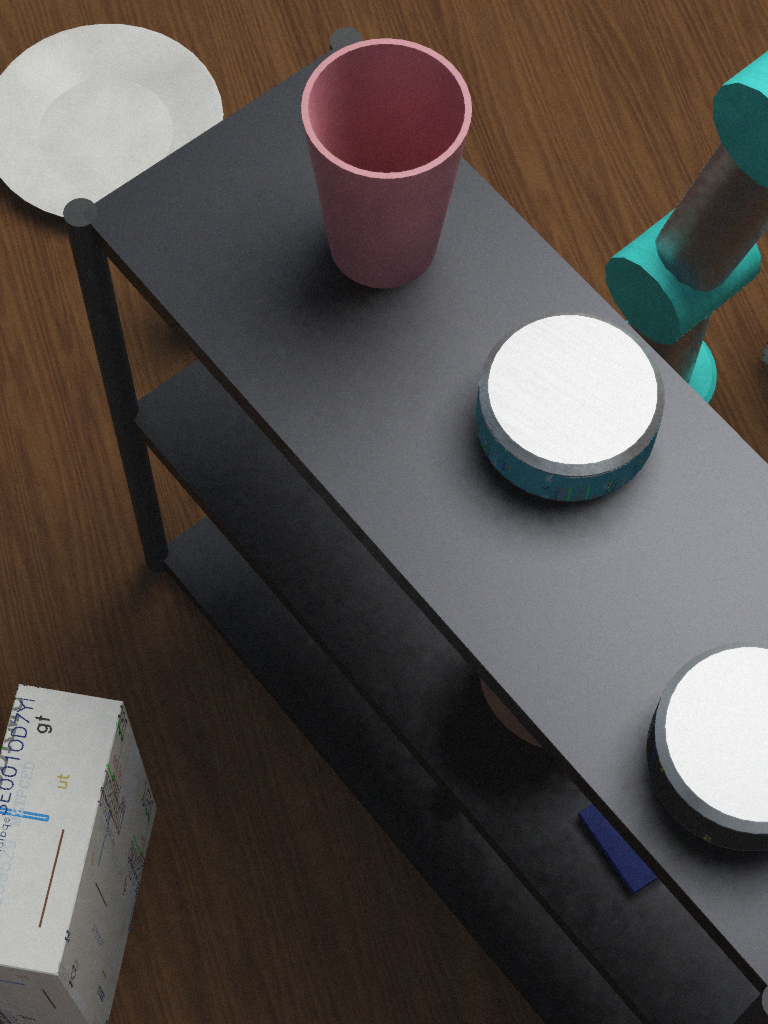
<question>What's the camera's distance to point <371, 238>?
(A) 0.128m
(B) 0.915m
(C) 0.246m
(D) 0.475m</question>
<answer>(B)</answer>
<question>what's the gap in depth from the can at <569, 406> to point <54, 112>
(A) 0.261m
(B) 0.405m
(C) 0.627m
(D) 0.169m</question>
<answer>(C)</answer>
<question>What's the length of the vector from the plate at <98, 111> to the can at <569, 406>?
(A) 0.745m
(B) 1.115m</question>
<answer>(A)</answer>
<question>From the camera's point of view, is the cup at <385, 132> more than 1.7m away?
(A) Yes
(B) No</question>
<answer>(B)</answer>
